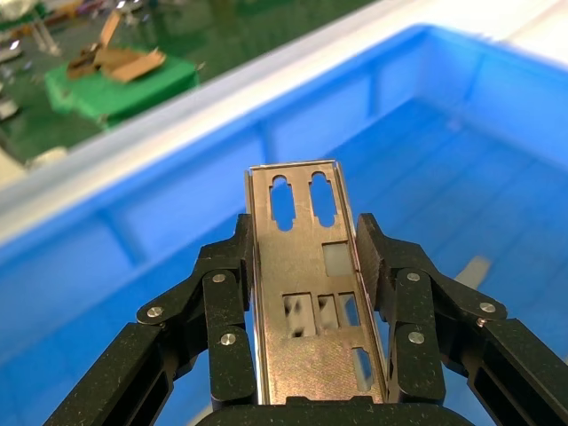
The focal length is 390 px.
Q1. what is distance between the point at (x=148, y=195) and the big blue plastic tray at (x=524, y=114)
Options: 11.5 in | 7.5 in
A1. 11.5 in

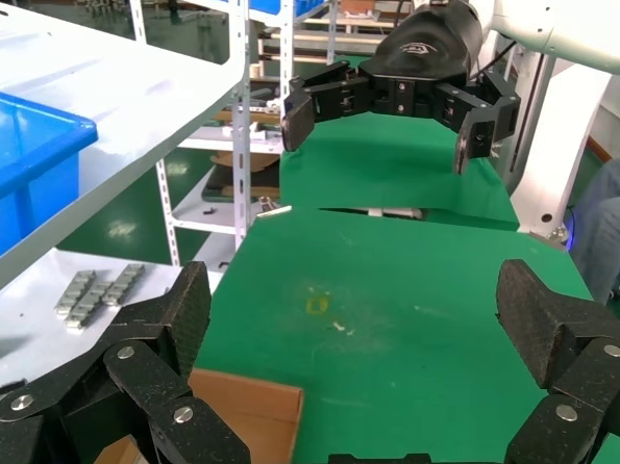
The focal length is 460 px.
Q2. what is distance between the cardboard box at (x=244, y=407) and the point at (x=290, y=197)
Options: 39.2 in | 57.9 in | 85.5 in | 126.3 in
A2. 39.2 in

